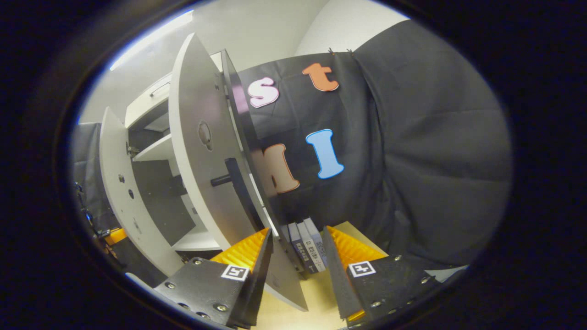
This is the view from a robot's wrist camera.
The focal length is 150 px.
Tell me how far it is between the black cloth wall at pixel column 412, row 160 and the spot at pixel column 220, row 85.
Answer:
~0.868 m
Roughly how much farther back than the spot at pixel column 220, row 85 is the spot at pixel column 381, row 128?
Answer:
~0.438 m
camera distance: the spot at pixel column 182, row 133 less than the black cloth wall at pixel column 412, row 160?
Answer:
yes
Estimate how far from the lens the spot at pixel column 242, row 251 is.
Answer:
~0.095 m
Is the spot at pixel column 244, row 223 less than 0.5 m out from the lens?
Answer:
yes
If you stretched a string from the spot at pixel column 220, row 79 straight to the spot at pixel column 185, row 244, how long would it be?
Answer:
~0.727 m
What distance is the spot at pixel column 185, row 244 from the camera at?
Answer:
~0.429 m
what is distance of the spot at pixel column 220, row 79 to the camera
Answer:
~0.307 m
